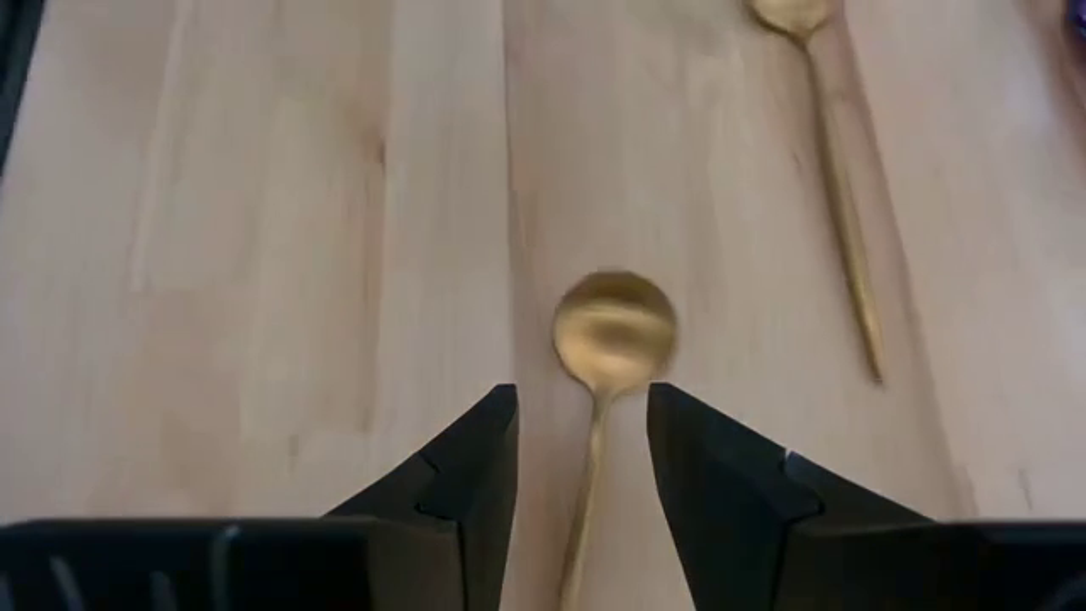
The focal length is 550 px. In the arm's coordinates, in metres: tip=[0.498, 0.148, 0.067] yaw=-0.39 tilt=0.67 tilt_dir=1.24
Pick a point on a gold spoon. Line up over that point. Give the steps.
Gold spoon: at (616, 313)
Spot straight below the gripper: (583, 432)
Error right in the picture ~ 0.010 m
Error up in the picture ~ 0.036 m
Picture right, in the arm's axes = (cos(yaw), sin(yaw)) = (cos(-0.39), sin(-0.39)) = (0.925, -0.380)
Picture up, in the arm's axes = (-sin(yaw), cos(yaw)) = (0.380, 0.925)
Move = error right * picture right + error up * picture up = 0.010 * (0.925, -0.380) + 0.036 * (0.380, 0.925) = (0.023, 0.029) m
Target = tip + move = (0.498, 0.148) + (0.023, 0.029) = (0.521, 0.177) m
Distance to move = sqrt(0.023**2 + 0.029**2) = 0.037 m
Lined up before the move (within 0.02 m)? 0.037 >= 0.02, so no
